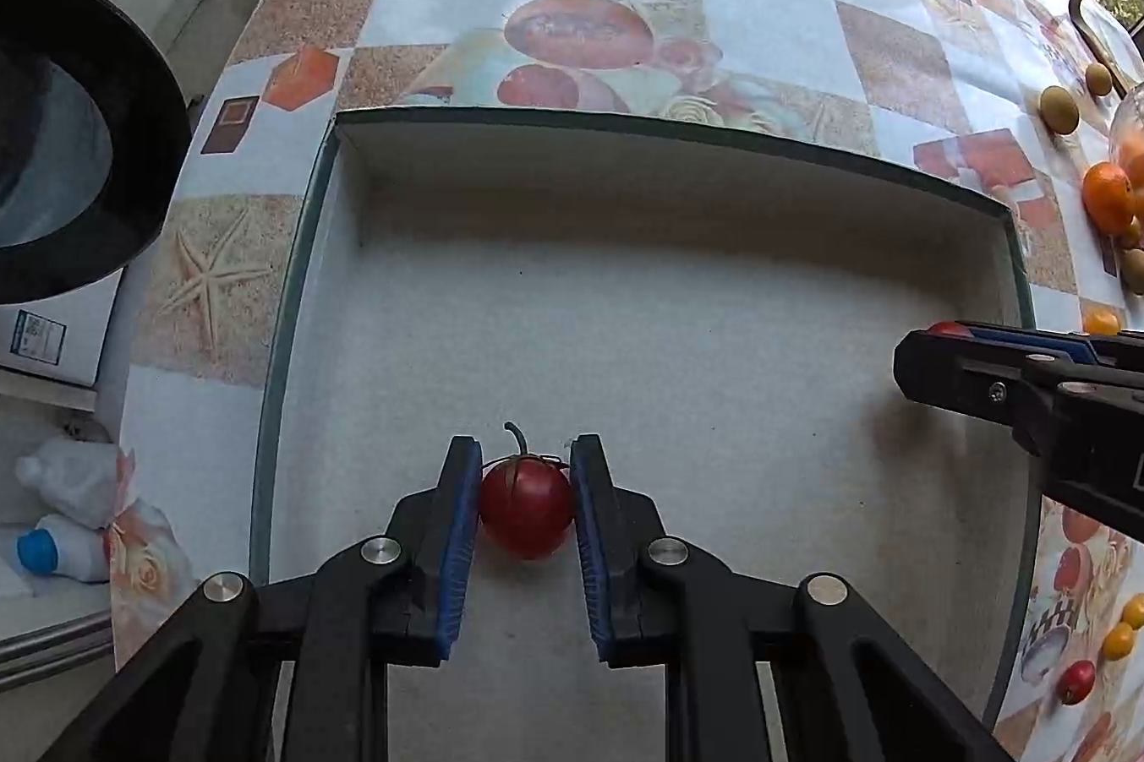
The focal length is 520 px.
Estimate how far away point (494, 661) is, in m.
0.116
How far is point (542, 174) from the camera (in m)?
0.141
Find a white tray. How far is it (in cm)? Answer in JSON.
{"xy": [707, 299], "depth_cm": 13.9}
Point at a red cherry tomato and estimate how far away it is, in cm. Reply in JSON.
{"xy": [523, 493], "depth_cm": 10.9}
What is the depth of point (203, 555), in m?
0.127
